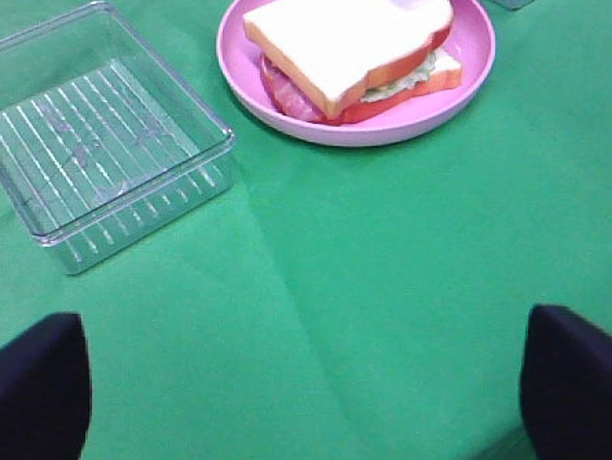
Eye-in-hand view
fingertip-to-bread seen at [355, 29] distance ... 39.4 centimetres
